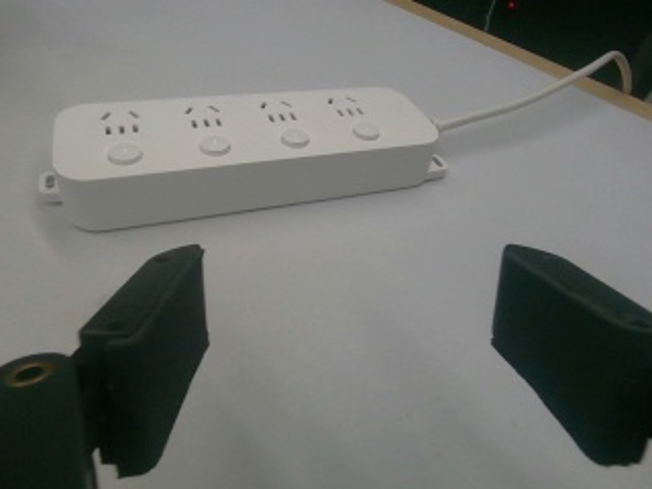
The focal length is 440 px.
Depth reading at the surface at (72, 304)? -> ~7.0 inches
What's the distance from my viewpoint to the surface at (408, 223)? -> ~9.8 inches
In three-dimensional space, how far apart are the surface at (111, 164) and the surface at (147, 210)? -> ~1.1 inches
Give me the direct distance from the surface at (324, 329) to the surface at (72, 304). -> ~4.2 inches
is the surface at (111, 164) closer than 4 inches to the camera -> No
